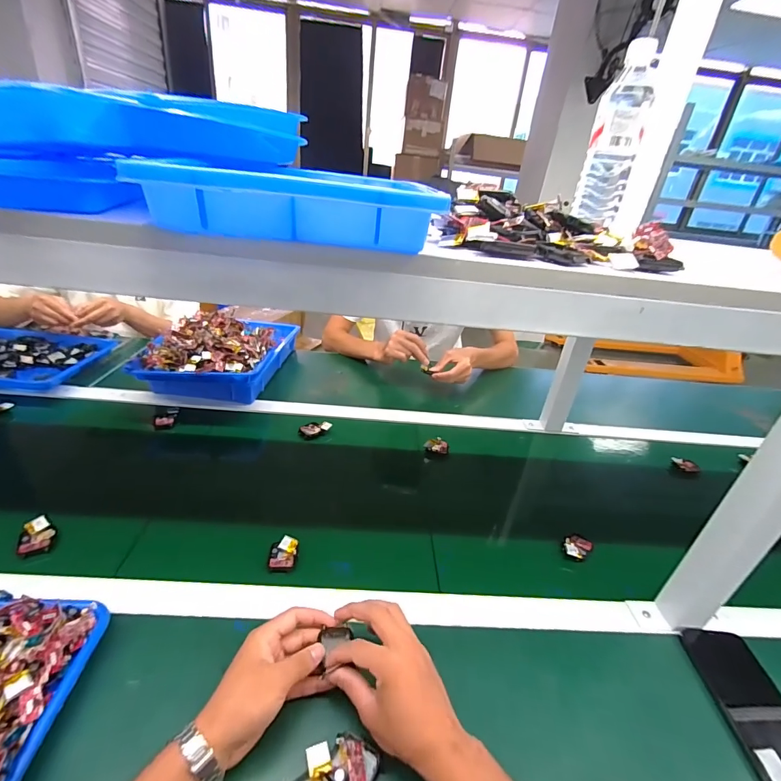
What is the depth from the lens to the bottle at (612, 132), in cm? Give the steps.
Edge pixels: (645, 37), (589, 223)
Real size across the line of sight ≈ 25.8 cm
Size in pixels = √((645 − 589)² + (223 − 37)²) = 194 px
Focal length ≈ 400 px
Depth = focal length × real size / size in pixels = 400 × 25.8 / 194 = 53.2 cm
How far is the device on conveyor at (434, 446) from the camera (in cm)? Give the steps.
Edge pixels: (423, 446), (449, 446)
Real size across the line of sight ≈ 5.2 cm
Size in pixels = 449 − 423 = 26 px
Depth = focal length × real size / size in pixels = 400 × 5.2 / 26 = 80.0 cm
